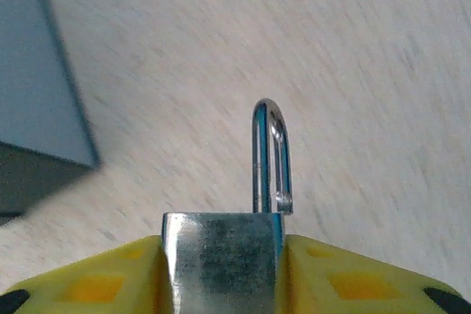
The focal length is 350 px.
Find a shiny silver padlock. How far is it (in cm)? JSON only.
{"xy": [222, 256], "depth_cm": 8.2}
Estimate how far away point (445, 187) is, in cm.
16.7
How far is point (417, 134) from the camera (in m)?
0.177
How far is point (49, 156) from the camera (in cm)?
18.7
